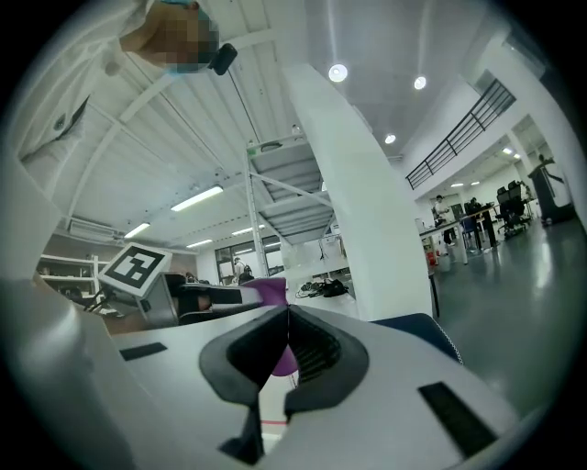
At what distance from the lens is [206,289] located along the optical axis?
13.8cm

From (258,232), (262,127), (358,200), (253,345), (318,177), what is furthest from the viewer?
(262,127)

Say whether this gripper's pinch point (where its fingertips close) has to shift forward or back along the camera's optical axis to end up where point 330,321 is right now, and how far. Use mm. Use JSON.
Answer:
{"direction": "back", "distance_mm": 29}

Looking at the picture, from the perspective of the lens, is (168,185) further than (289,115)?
Yes

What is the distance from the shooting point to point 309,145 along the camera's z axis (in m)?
0.87

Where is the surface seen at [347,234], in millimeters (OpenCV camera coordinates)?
(235, -11, 556)

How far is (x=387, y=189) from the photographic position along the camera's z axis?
1.463 ft

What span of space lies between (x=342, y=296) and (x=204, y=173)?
284.8 centimetres

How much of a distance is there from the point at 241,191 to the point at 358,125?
2.93 meters

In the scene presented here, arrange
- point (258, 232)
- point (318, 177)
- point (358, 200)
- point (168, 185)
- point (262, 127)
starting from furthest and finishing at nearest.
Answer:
point (168, 185) → point (262, 127) → point (318, 177) → point (258, 232) → point (358, 200)

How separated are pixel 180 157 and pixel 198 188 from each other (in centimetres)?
85.1

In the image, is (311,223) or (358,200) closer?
(358,200)

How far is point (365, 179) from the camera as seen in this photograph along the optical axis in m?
0.47

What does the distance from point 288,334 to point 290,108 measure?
214.8 cm

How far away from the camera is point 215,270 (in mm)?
4298

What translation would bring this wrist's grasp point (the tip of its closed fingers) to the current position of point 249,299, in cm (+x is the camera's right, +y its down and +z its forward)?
(-4.5, 2.4, 5.2)

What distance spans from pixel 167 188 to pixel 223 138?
1647 millimetres

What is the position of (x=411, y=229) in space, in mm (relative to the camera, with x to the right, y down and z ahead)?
(437, -27, 410)

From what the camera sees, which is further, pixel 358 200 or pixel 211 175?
pixel 211 175

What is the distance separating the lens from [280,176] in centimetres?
116.9

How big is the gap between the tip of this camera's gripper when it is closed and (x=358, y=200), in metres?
0.47

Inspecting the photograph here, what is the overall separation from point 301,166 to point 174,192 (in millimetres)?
2784

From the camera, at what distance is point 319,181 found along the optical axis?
135.3 cm

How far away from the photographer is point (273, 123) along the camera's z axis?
5.115 ft

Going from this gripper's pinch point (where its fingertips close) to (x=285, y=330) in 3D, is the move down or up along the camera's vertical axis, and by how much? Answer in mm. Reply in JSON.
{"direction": "down", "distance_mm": 20}

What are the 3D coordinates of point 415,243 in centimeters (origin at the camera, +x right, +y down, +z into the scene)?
(44.6, 2.3, 40.1)

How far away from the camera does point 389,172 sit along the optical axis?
45.4cm
